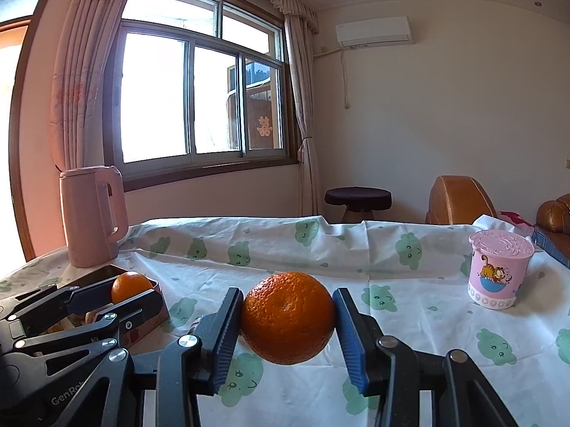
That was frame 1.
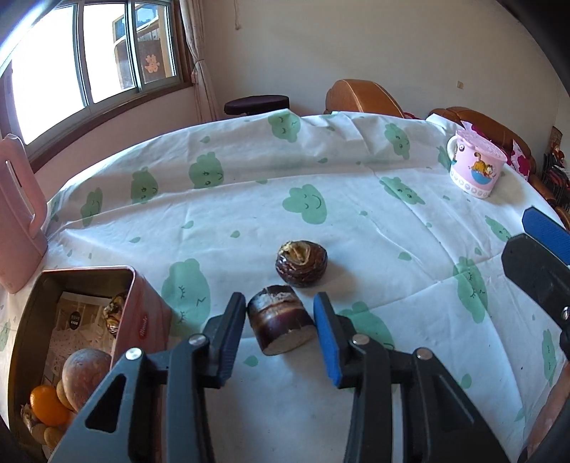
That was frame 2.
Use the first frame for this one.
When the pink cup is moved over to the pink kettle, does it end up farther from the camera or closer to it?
Farther

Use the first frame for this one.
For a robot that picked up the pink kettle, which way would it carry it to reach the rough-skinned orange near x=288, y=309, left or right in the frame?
Right

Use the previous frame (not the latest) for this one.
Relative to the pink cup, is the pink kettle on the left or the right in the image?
Left

